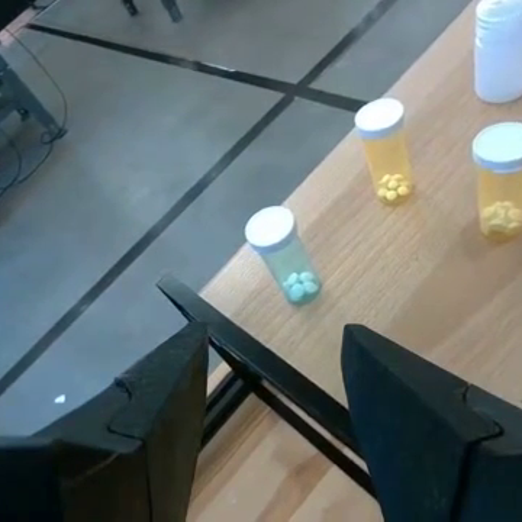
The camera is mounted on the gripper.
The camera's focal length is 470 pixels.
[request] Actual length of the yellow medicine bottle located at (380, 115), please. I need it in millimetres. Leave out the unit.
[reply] 64
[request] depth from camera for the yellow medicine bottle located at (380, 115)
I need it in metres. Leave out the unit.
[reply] 0.257
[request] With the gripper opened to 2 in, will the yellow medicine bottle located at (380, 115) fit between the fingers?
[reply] yes
